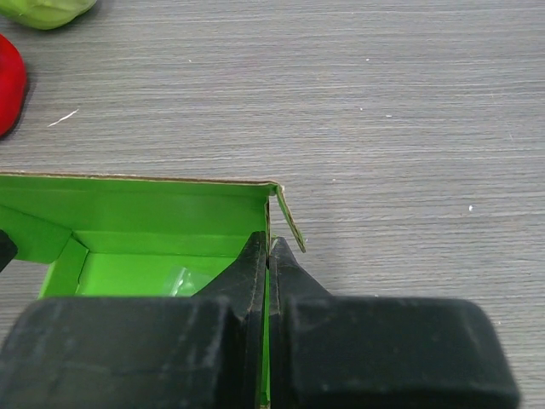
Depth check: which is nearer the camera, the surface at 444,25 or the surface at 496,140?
Pretty sure it's the surface at 496,140.
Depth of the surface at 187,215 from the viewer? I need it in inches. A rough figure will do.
The surface at 187,215 sits about 6 inches away.
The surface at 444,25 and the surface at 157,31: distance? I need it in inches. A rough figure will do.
10 inches or so.
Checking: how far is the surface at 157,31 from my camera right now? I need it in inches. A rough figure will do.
Estimated at 12 inches.
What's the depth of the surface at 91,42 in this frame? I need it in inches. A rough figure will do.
It's 12 inches away.
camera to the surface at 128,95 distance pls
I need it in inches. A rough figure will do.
I'd estimate 11 inches.
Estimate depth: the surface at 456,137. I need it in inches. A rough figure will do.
Approximately 10 inches.
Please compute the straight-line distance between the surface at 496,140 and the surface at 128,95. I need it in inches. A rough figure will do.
roughly 11 inches
